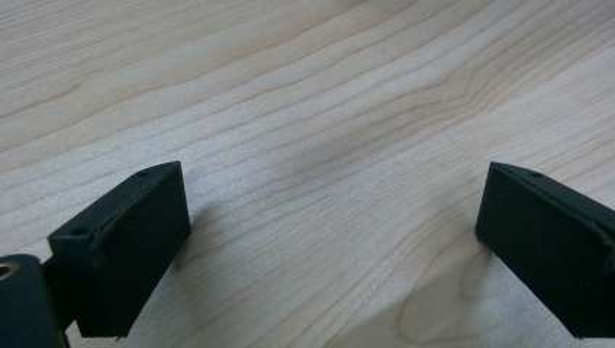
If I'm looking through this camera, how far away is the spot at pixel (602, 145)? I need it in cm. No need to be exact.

13 cm.

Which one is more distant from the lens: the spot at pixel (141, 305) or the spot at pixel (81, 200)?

The spot at pixel (81, 200).

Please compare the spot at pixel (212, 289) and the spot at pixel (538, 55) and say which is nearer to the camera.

The spot at pixel (212, 289).

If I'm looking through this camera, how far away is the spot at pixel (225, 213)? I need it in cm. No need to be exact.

12 cm.

